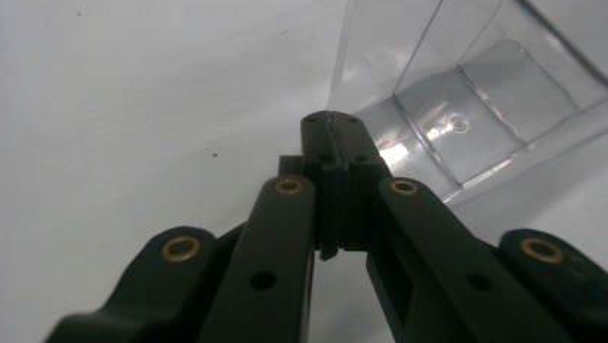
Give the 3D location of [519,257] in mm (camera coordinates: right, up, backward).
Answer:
(41, -17, -61)

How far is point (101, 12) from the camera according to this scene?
165mm

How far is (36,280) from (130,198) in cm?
4.2

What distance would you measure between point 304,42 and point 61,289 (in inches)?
5.87

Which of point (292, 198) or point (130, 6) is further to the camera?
point (130, 6)

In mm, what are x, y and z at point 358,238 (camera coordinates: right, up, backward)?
(15, -18, -88)

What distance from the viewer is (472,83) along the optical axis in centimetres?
16.2

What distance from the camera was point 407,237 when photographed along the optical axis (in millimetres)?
64

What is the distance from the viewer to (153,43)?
15.9cm

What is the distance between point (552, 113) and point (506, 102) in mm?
23

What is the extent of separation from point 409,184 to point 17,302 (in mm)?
140

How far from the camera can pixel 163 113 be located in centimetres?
14.5

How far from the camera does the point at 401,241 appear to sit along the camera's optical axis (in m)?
0.067

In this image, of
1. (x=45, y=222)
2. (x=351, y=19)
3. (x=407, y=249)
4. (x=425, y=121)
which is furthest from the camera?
(x=351, y=19)

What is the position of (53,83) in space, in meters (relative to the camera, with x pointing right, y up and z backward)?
(-0.115, 0.041, -0.147)

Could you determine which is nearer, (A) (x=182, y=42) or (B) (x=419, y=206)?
(B) (x=419, y=206)

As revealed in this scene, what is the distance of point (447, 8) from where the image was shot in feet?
0.594

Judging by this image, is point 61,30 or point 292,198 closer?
point 292,198

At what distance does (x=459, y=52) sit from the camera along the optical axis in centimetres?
16.9

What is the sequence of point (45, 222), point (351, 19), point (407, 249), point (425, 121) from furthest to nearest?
point (351, 19)
point (425, 121)
point (45, 222)
point (407, 249)

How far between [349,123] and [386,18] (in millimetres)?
97

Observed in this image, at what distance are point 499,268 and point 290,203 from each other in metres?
0.043

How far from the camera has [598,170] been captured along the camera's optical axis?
147mm
